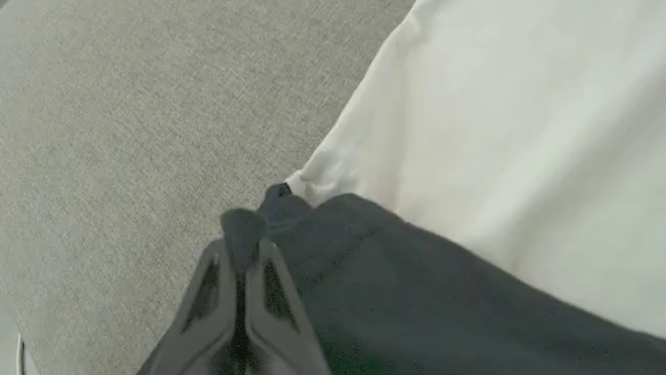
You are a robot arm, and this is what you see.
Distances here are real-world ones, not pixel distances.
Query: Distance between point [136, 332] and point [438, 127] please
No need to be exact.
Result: Measured in 3D, the distance from point [136, 332] to point [438, 127] is 13 centimeters.
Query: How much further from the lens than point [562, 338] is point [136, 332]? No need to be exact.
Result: The extra depth of point [136, 332] over point [562, 338] is 4 centimeters.
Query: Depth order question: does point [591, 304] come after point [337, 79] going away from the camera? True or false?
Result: False
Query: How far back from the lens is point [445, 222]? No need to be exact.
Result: Point [445, 222] appears at a camera distance of 17 centimeters.
